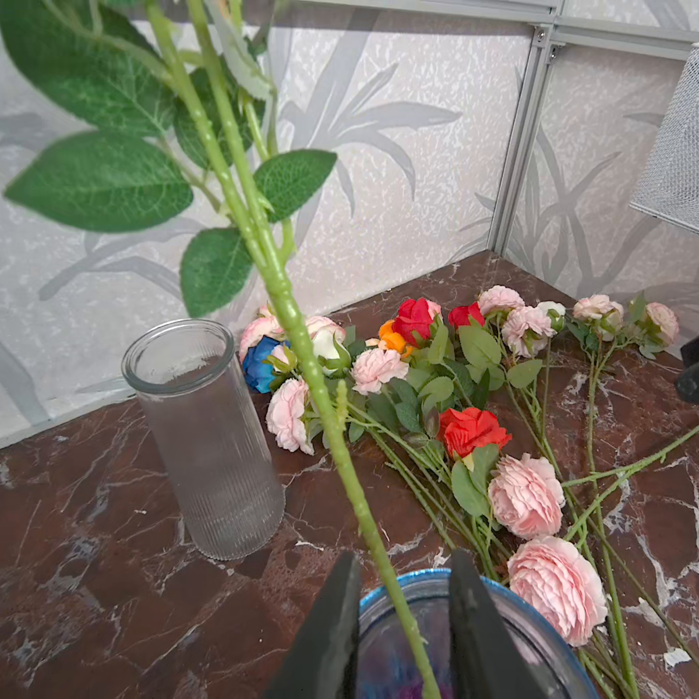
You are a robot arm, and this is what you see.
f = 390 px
**From the camera's view, which side of the gripper is the pink bloom at (555, 578) on, left or right?**
right

**Is 'go right' good advice for getting the gripper to the pink bloom at (555, 578), judging by the camera view?**
yes

**If the photo is cropped starting at the lower edge, would the pink bloom at (555, 578) be removed before the red rose at (470, 428)?**
yes

**In top-left-origin pixel coordinates, would checking whether the y of the pink bloom at (555, 578) is below the y of the red rose at (470, 428) numerically return true?**
no

